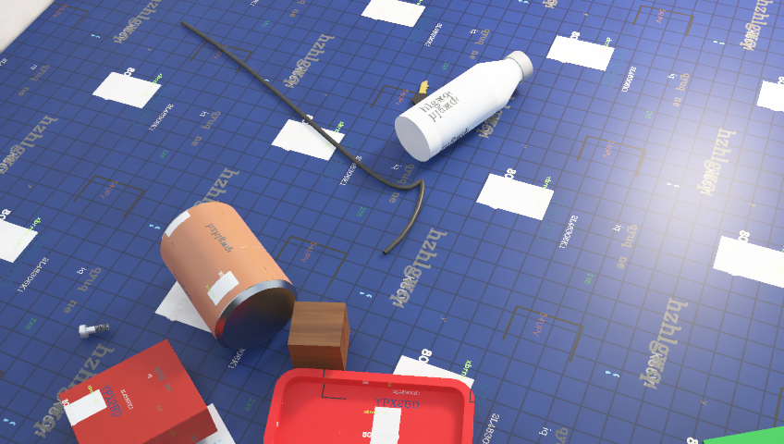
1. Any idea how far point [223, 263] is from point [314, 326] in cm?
8.7 cm
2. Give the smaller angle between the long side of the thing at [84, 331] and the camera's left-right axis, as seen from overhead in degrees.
11°
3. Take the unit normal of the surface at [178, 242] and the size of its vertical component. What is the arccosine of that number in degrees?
39°
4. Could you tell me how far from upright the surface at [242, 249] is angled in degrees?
66°
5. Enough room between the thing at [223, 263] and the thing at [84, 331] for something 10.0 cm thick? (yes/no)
No
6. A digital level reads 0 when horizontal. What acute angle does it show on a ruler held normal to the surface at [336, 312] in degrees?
90°
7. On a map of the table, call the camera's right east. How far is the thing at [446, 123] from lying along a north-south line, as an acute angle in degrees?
52°
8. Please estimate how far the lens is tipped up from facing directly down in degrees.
40°
